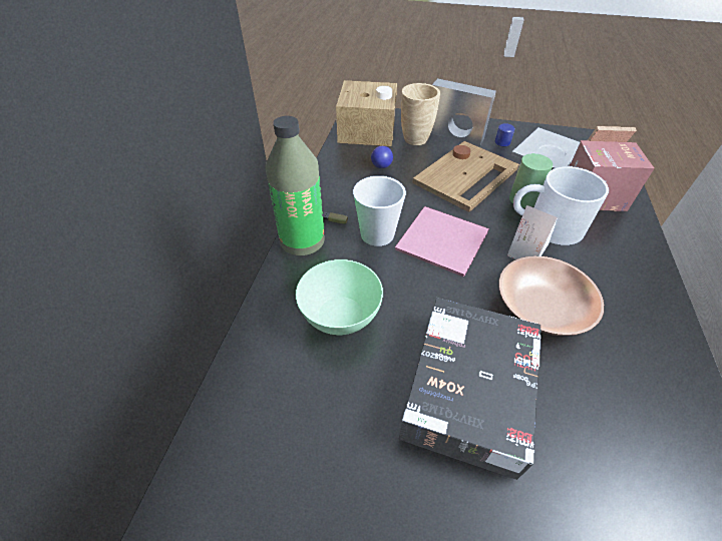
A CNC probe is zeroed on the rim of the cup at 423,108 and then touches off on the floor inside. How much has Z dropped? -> 0.091 m.
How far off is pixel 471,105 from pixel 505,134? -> 0.090 m.
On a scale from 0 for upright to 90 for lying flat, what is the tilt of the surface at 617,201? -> 0 degrees.
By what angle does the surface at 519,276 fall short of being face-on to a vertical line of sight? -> 44 degrees.
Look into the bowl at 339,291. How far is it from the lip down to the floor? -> 0.048 m.
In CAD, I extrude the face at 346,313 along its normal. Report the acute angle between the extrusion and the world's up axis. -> 0 degrees.
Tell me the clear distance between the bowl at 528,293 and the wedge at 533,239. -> 0.008 m.
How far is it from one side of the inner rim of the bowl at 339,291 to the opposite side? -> 0.104 m.
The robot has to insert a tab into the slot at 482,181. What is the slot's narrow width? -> 0.025 m.
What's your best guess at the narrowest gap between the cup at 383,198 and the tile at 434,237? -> 0.013 m.
